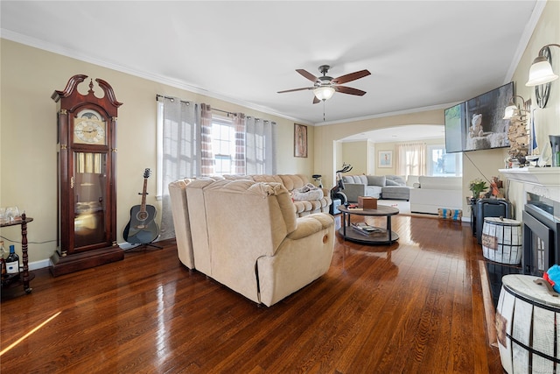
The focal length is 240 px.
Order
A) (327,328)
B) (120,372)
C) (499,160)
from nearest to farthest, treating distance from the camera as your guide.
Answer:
(120,372) < (327,328) < (499,160)

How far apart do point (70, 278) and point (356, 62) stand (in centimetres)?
411

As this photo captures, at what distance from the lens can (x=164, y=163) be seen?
3.75m

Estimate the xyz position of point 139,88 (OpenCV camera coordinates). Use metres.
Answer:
(-2.03, -1.43, 3.53)

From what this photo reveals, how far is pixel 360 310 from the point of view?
189 cm

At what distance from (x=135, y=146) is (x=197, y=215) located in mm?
1892

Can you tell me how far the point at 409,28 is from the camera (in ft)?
8.13

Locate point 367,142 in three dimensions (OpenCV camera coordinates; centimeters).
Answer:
(368, -188, 1029)

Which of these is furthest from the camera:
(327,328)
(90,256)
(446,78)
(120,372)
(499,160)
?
(499,160)

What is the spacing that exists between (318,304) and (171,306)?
1.18 meters

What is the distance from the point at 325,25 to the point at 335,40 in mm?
313

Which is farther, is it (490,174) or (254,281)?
(490,174)

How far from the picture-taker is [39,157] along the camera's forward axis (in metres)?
2.71

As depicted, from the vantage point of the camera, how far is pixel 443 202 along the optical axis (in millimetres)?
5734

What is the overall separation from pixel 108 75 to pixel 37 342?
10.0 ft

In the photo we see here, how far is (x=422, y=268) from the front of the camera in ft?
8.81

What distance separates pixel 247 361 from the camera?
1.38 m

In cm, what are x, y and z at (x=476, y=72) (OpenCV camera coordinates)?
(291, -170, 361)

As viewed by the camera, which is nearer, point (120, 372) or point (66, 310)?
point (120, 372)

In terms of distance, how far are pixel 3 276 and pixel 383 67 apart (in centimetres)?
477

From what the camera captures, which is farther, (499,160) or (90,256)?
(499,160)

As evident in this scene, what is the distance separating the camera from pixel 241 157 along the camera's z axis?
496 centimetres

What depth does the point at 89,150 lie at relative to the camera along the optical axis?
2736 millimetres
